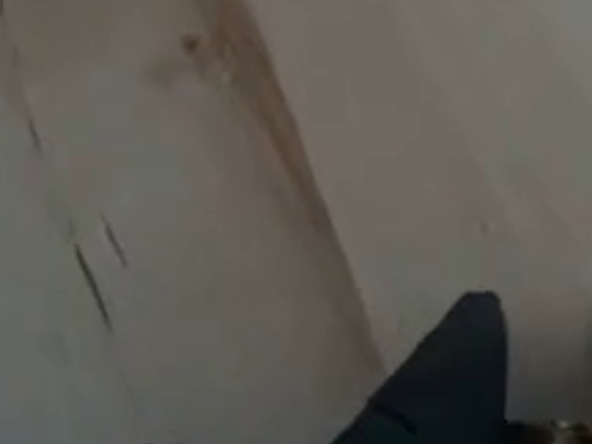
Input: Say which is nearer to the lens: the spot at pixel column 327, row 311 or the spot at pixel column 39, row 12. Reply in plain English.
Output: Of the spot at pixel column 39, row 12 and the spot at pixel column 327, row 311, the one nearer the lens is the spot at pixel column 327, row 311.
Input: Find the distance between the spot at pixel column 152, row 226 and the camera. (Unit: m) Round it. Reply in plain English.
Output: The depth at the spot at pixel column 152, row 226 is 0.11 m.
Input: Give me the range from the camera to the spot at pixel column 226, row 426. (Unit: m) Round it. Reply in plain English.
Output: The camera sees the spot at pixel column 226, row 426 at a depth of 0.10 m.
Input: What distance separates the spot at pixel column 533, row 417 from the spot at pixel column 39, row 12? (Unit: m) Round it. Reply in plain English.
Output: The straight-line distance between the spot at pixel column 533, row 417 and the spot at pixel column 39, row 12 is 0.08 m.
